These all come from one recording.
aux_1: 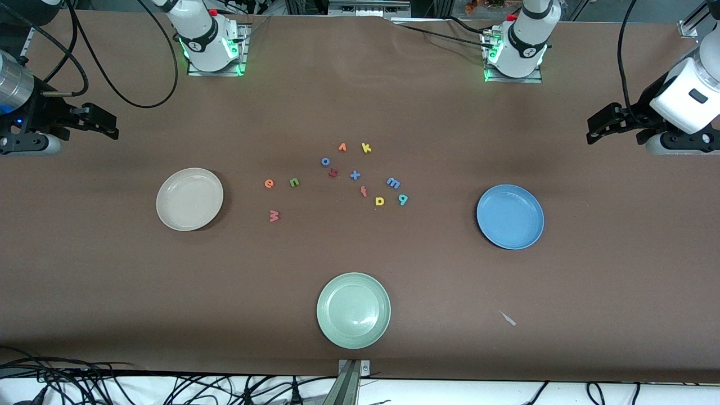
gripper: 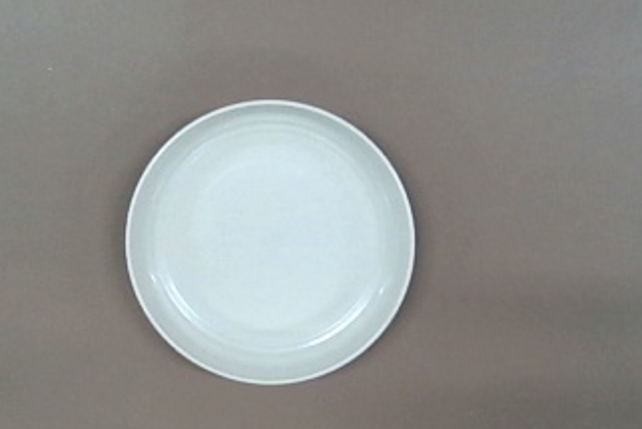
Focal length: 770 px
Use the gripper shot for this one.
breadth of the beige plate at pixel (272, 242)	0.200 m
